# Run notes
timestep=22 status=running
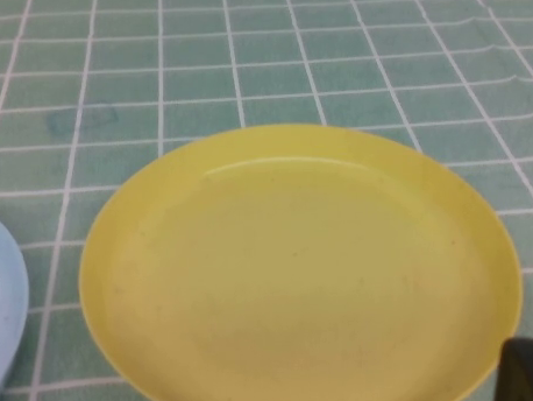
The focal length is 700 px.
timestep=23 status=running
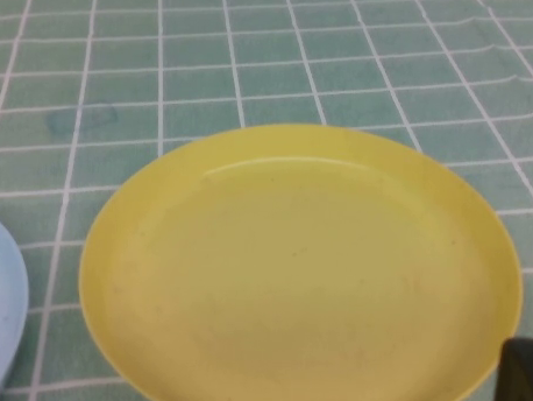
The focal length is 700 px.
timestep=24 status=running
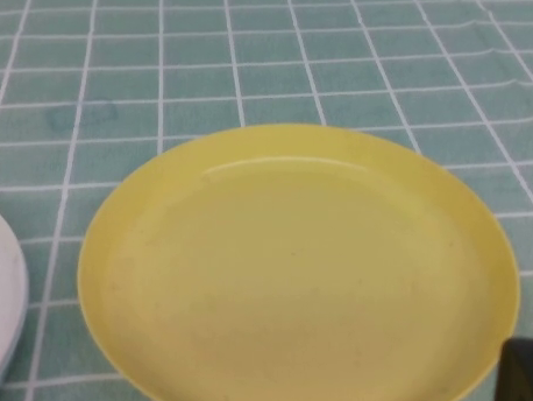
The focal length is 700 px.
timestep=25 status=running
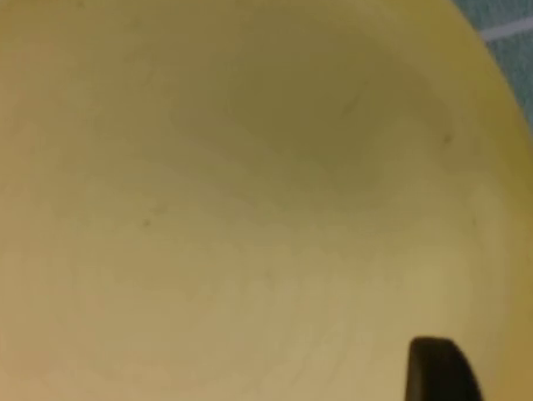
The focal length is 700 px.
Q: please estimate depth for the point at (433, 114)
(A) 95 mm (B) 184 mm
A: B
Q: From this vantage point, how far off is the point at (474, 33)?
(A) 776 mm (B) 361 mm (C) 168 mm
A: C
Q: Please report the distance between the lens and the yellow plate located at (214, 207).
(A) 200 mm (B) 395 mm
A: A
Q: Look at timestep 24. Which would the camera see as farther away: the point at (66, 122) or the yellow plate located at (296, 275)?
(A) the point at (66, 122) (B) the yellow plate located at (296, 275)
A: A
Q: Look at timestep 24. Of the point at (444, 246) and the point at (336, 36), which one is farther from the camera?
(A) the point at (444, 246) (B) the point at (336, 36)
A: B
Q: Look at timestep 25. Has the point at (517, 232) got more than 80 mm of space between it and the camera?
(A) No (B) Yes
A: B
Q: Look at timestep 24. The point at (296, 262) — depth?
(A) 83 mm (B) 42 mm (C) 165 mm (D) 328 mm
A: D
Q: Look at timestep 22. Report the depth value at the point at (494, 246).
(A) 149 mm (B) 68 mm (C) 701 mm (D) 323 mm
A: D
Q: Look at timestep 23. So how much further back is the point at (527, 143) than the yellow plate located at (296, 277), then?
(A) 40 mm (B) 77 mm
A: B
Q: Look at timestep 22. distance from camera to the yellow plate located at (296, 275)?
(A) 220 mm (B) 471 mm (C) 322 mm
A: C
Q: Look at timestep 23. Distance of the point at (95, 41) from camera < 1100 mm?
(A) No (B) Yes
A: B
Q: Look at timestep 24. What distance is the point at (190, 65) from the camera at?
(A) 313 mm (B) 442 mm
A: B
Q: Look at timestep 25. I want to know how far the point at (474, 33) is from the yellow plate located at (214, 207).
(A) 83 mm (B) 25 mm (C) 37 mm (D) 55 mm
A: A
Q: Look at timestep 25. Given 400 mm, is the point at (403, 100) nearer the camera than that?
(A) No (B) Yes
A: B
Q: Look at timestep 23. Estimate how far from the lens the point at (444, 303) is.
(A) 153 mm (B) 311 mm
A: B
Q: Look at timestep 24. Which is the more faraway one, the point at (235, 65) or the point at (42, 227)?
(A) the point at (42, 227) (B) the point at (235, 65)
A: B
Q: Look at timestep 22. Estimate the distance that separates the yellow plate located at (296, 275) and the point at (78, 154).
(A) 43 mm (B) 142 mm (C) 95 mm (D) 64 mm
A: B
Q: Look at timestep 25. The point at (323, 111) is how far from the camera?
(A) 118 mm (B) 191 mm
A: B
